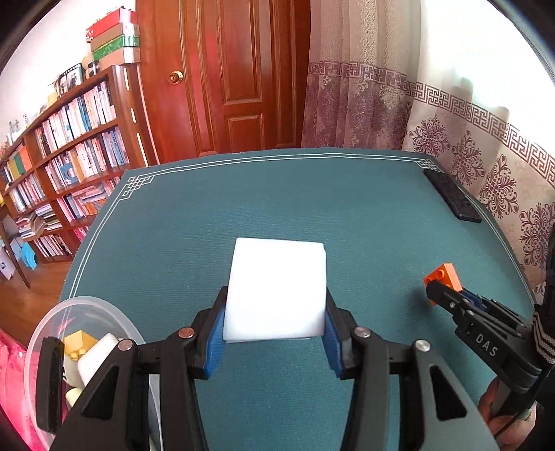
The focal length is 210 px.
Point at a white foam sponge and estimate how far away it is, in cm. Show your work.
Pixel: (276, 291)
Edges: (228, 289), (325, 295)
Apparent size = √((325 - 228)² + (295 - 289)²) = 97 px
Physical size ≈ 4.8 cm
Depth = focal length × physical size / apparent size = 210 × 4.8 / 97 = 10.4 cm
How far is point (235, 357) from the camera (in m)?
0.155
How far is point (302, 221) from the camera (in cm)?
26.4
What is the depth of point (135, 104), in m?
0.698
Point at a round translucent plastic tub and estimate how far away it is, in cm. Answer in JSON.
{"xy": [103, 314], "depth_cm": 14.2}
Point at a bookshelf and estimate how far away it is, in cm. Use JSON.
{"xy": [139, 141], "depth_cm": 79.4}
